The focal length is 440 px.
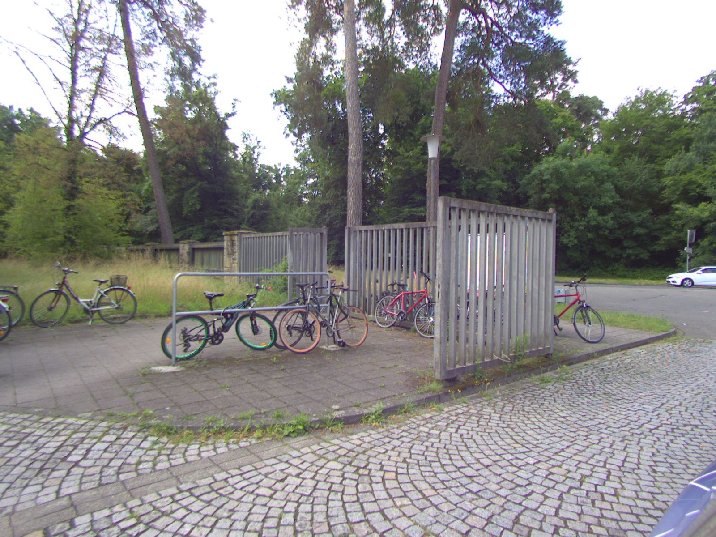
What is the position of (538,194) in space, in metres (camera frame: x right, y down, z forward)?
(15.93, -6.30, 39.62)

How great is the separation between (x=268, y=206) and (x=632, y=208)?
1431 inches

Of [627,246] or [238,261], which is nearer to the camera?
[238,261]

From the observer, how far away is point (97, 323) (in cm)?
848

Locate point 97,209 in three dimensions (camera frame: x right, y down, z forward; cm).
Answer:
(-1397, -305, 2349)

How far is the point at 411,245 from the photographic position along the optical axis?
9.23 m

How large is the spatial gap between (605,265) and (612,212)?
8.32 metres

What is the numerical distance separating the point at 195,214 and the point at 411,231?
4147cm

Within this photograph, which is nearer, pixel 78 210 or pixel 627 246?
pixel 78 210

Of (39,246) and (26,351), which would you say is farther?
(39,246)

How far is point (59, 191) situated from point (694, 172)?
47.8 meters

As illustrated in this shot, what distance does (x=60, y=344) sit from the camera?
6.61 m

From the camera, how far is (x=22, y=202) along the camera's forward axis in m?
23.4

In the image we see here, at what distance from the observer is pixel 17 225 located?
23.9m

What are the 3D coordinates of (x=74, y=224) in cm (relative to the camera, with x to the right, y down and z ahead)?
(-1569, -234, 2418)

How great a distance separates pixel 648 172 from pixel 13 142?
49272mm

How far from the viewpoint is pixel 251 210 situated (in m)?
44.1

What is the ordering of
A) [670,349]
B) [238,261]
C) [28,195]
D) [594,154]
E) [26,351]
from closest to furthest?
[26,351]
[670,349]
[238,261]
[28,195]
[594,154]

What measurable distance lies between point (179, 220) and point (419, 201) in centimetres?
2648

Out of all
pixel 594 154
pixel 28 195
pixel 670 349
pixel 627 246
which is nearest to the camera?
pixel 670 349

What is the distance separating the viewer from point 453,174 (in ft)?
126

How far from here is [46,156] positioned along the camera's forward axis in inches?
833

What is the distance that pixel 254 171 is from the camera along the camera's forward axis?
75.9 m
